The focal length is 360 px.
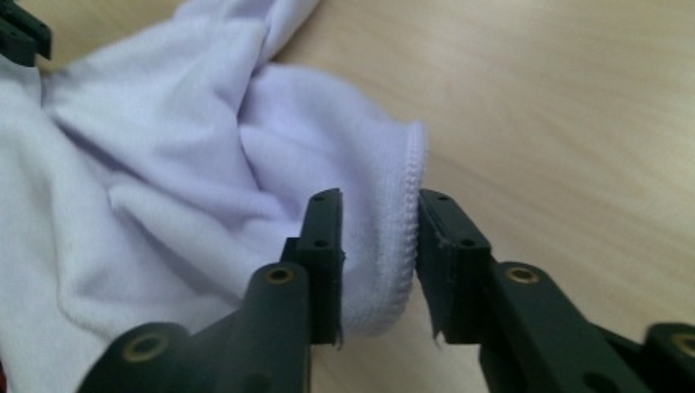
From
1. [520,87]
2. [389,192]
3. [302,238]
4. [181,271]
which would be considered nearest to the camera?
[302,238]

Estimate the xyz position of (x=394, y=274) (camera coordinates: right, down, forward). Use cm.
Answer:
(1.3, 2.2, 10.0)

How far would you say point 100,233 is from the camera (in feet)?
0.550

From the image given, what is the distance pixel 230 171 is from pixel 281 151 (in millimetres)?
29

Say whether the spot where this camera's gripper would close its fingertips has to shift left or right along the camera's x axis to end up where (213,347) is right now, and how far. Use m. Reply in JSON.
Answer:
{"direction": "left", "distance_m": 0.031}

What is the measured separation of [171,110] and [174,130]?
20 millimetres

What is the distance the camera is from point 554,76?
0.224m

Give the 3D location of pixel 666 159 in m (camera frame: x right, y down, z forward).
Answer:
(0.162, -0.018, 0.179)

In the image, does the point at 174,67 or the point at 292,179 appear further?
the point at 174,67

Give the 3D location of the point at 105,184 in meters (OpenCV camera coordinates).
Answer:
(-0.131, -0.006, 0.193)

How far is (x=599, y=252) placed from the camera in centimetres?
15.9

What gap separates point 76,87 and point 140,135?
11.2 cm

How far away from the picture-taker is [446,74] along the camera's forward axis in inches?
9.47

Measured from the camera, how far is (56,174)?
0.625 ft

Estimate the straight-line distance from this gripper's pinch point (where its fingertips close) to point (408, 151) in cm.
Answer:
3.6

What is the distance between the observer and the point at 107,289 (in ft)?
0.490

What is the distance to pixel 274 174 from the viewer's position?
184 mm

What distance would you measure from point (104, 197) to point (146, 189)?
0.94 inches

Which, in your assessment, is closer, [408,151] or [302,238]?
[302,238]

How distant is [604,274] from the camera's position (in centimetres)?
15.3

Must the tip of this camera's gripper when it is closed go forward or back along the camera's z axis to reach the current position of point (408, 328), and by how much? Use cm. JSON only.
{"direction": "forward", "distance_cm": 4.2}

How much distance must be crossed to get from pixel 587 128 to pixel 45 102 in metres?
0.360

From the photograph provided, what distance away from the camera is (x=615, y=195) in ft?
0.567

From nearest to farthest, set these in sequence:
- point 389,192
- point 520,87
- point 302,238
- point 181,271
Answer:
point 302,238 → point 389,192 → point 181,271 → point 520,87

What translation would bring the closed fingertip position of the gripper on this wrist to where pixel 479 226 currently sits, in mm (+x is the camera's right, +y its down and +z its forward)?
(56, 9, 63)

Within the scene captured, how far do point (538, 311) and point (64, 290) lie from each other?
176 millimetres

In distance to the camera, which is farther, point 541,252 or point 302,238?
point 541,252
